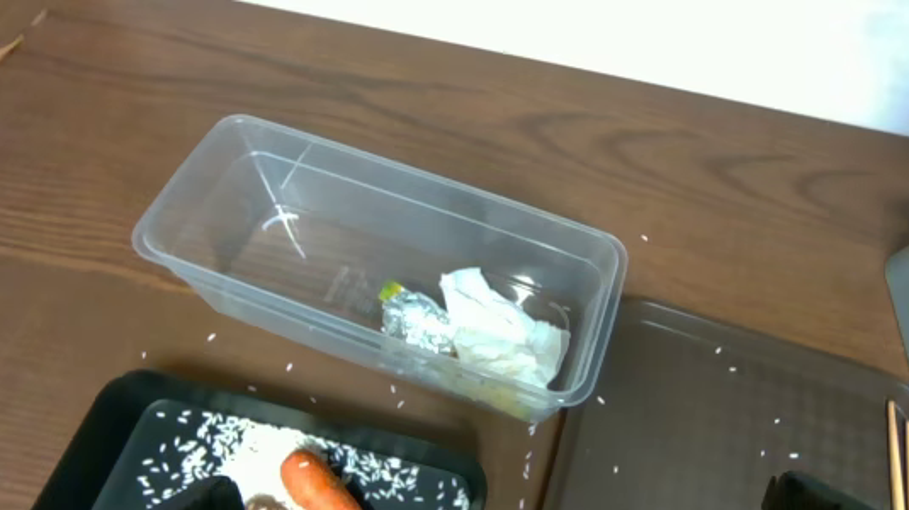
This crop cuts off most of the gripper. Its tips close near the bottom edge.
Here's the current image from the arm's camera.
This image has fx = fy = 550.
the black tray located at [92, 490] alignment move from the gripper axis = 28.2 centimetres to the left, 20.4 centimetres down
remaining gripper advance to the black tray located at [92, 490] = 20.7 centimetres
